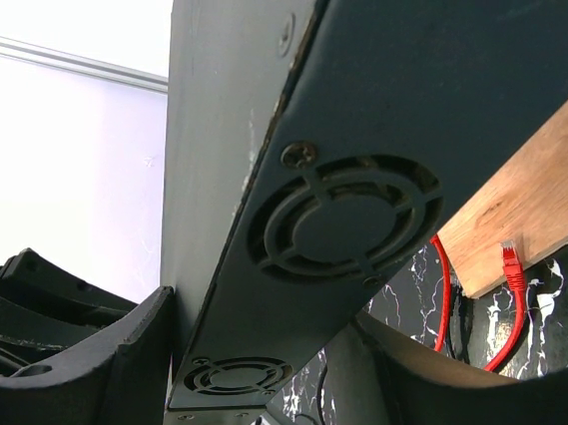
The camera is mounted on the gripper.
How far is the wooden board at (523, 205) from the end effector fingertips? Use millimetres.

299 millimeters

How far ahead of your fingertips is the red connector at (514, 271), counting only the way the gripper faces? Use millimetres.

108 millimeters

What lateral offset do the fingertips have to make up to be aligned with the red connector at (514, 271)? Use millimetres.

219 millimeters right

